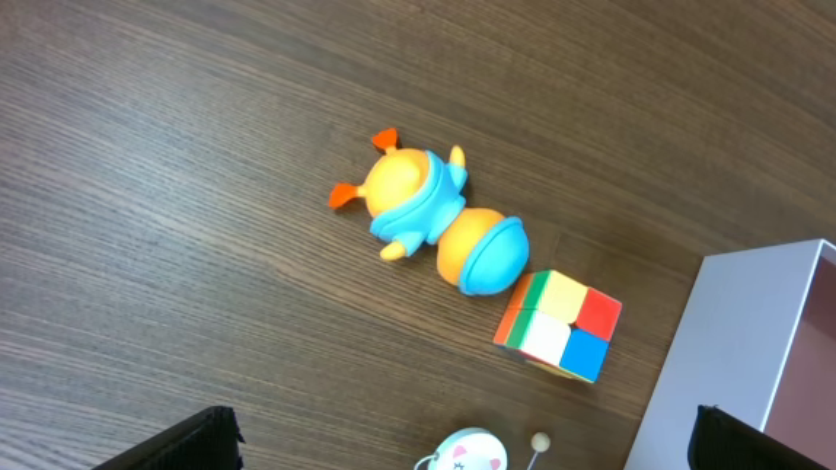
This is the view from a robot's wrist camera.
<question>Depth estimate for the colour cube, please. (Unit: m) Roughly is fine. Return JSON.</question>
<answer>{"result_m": 0.26}</answer>
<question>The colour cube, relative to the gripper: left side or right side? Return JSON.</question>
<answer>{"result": "right"}</answer>
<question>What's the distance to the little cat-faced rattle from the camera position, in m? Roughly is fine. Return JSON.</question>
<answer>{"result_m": 0.27}</answer>
